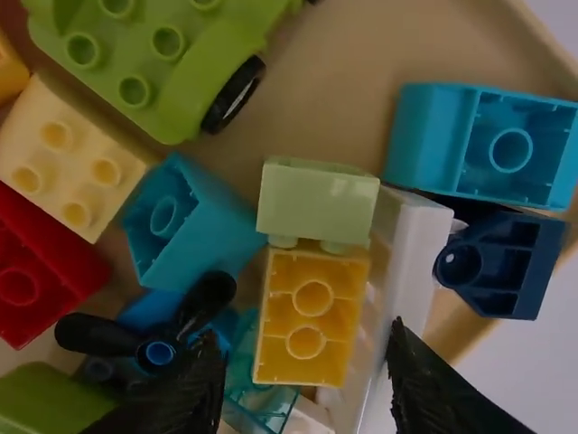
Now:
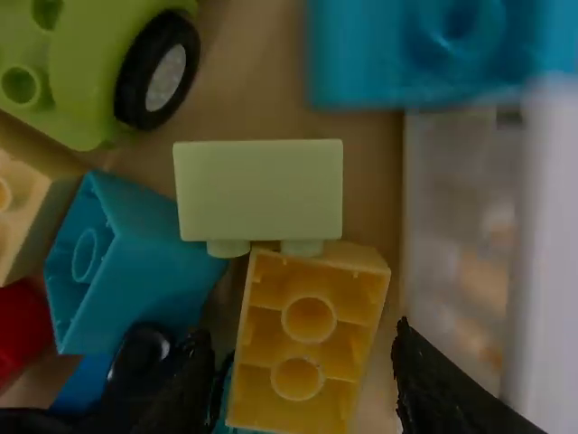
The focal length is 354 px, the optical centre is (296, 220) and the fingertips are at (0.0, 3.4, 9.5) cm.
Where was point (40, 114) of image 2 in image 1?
[140, 113]
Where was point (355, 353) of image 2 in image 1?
[345, 321]
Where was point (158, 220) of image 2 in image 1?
[222, 197]
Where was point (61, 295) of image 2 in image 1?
[140, 242]
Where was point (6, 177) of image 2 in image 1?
[117, 161]
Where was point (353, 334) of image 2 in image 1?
[343, 307]
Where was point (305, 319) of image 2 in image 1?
[309, 299]
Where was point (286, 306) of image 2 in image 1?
[296, 290]
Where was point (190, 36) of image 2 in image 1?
[261, 71]
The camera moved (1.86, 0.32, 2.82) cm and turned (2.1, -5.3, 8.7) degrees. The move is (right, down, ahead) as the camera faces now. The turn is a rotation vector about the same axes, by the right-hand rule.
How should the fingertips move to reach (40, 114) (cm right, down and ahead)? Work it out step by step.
Match in image 1: (140, 113)
Lens distortion: small
Corrected for the turn = (140, 113) rotated by (-2.1, 5.3, -8.7) degrees = (166, 152)
Parallax in x = 166 - 40 = 126 px
Pixels from centre = 166 - 296 = -130 px
Depth = (focal length * move right - pixels from centre * move ahead) / parallax = (354 * 1.86 - (-130) * 2.82) / 126 = (658.44 - (-366.6)) / 126 = 1025.04 / 126 = 8.1 cm
Right of the camera: about -6.0 cm
Down from the camera: about -2.5 cm
From the fingertips = (right, down, depth) - fingertips = (-6.0, -2.5, 8.1) - (0.0, 3.4, 9.5) = (-6.0, -5.9, -1.4) cm
Between the fingers? no
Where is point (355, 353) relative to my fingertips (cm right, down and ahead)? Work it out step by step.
Match in image 1: (345, 321)
Lens distortion: small
Corrected for the turn = (345, 321) rotated by (-2.1, 5.3, -8.7) degrees = (396, 326)
Parallax in x = 396 - 355 = 41 px
Pixels from centre = 396 - 296 = 100 px
Depth = (focal length * move right - pixels from centre * move ahead) / parallax = (354 * 1.86 - 100 * 2.82) / 41 = (658.44 - 282) / 41 = 376.44 / 41 = 9.2 cm
Right of the camera = (x - centre x) * depth / focal length = (355 - 296) * 9.2 / 354 = 1.5 cm
Down from the camera = (y - centre y) * depth / focal length = (353 - 220) * 9.2 / 354 = 3.5 cm
From the fingertips = (right, down, depth) - fingertips = (1.5, 3.5, 9.2) - (0.0, 3.4, 9.5) = (1.5, 0.1, -0.3) cm
Between the fingers? yes
